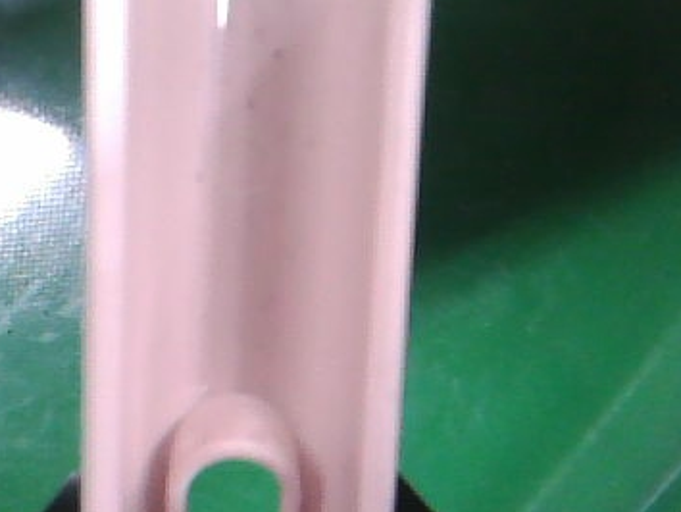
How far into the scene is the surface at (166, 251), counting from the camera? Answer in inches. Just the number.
4.2
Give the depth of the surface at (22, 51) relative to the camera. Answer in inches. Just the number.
6.1
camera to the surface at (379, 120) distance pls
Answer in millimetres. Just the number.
102
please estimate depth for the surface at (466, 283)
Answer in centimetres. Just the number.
18.3
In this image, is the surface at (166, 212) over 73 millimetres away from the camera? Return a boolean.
True
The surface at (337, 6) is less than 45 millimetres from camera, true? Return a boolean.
False
